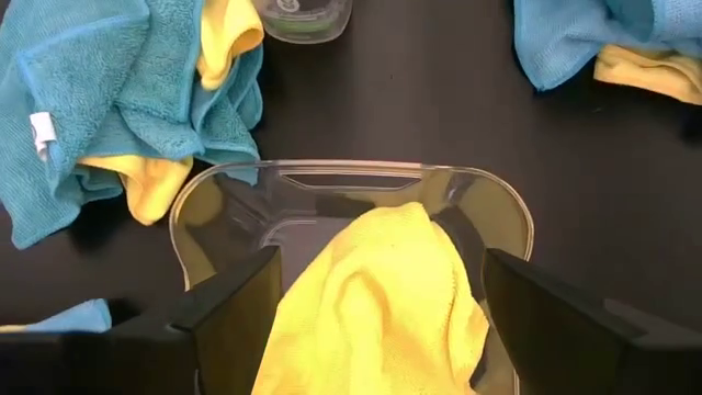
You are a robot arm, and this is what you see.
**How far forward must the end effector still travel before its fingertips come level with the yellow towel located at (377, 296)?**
Close to 6.6 cm.

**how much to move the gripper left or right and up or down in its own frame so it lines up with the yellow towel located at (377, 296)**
The gripper should go 0.3 cm right and 6.0 cm down.

